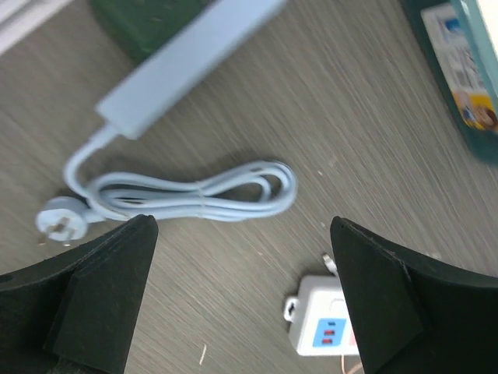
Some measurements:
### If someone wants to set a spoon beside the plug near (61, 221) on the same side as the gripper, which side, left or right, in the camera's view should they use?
right

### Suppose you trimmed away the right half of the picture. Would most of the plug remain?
yes

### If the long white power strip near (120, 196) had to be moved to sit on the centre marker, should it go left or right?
right

